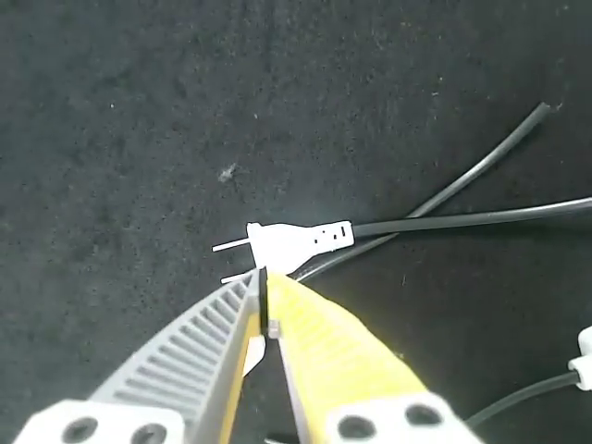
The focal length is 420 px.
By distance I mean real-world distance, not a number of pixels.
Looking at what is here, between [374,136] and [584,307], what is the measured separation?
0.11 m

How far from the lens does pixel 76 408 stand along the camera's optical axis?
7.3 centimetres

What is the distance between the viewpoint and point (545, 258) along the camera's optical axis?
17.1cm

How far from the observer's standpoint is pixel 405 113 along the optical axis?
169 millimetres

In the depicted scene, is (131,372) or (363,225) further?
(363,225)

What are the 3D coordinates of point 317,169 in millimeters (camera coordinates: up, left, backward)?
(19, -13, -169)

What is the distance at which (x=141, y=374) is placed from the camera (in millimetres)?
86

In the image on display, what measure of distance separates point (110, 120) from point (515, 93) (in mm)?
162

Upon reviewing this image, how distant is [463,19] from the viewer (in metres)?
0.17

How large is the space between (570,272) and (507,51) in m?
0.09

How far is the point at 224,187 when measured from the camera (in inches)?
6.66

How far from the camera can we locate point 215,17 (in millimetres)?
168

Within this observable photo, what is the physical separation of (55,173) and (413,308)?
154mm

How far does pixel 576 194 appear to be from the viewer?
0.558 ft

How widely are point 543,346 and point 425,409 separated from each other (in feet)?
0.41

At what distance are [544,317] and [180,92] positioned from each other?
172 millimetres

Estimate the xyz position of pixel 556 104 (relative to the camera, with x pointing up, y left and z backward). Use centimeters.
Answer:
(4.5, -10.9, -16.9)

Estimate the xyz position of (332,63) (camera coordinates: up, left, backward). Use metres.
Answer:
(0.061, -0.019, -0.169)

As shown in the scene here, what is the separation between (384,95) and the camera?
0.17 meters

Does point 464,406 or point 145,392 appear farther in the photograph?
point 464,406
